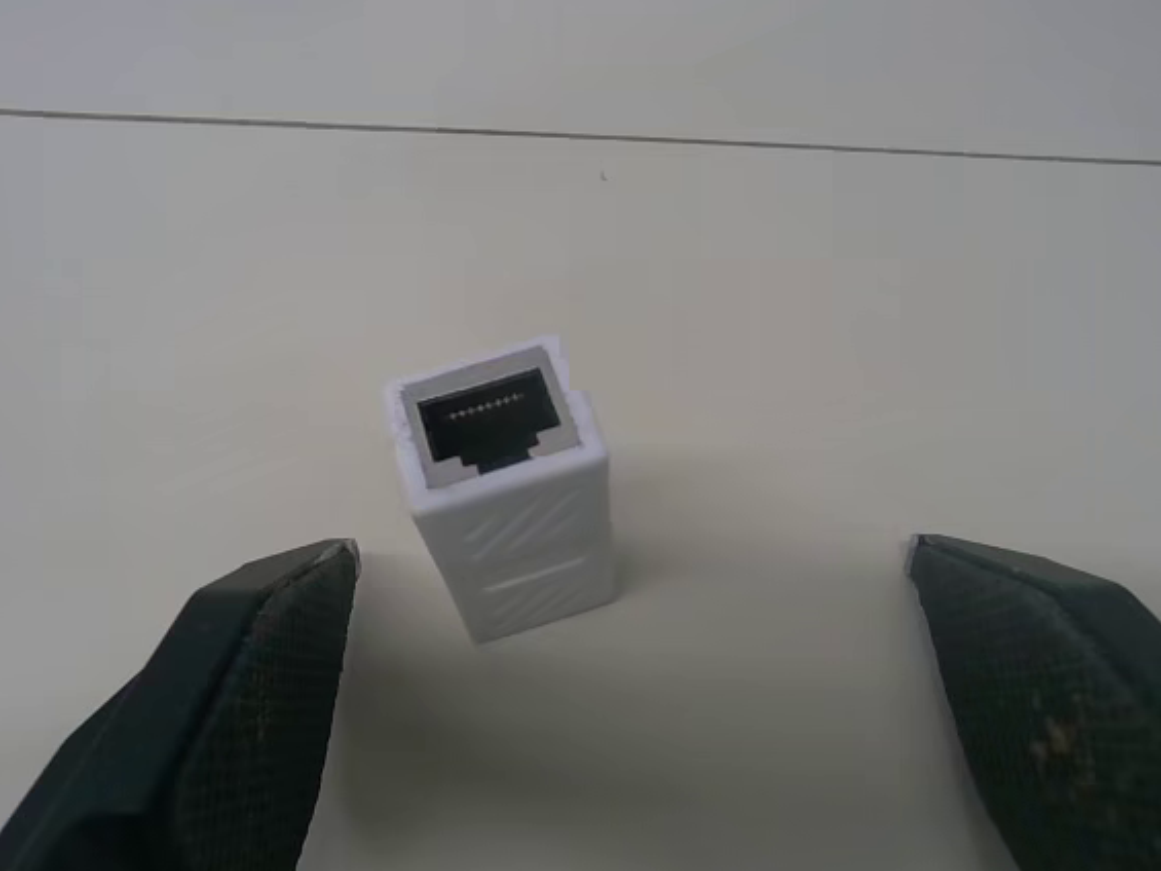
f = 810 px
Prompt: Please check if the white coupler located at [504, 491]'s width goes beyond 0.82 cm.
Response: yes

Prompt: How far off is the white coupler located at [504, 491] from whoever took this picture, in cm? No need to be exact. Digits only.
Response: 8

